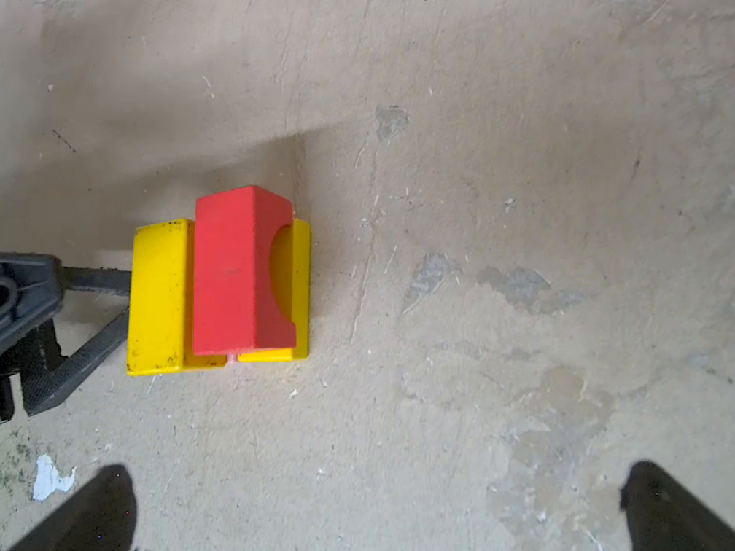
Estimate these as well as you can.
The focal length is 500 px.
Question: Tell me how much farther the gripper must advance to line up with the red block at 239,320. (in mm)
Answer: 87 mm

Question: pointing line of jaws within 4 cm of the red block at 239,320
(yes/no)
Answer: No

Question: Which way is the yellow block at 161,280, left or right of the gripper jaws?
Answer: Left

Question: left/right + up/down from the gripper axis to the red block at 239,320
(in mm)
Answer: 49 mm left, 29 mm down

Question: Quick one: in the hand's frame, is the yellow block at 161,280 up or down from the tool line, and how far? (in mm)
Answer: 28 mm down

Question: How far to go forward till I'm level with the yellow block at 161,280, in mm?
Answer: 110 mm

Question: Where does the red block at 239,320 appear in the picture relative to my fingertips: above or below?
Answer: Above

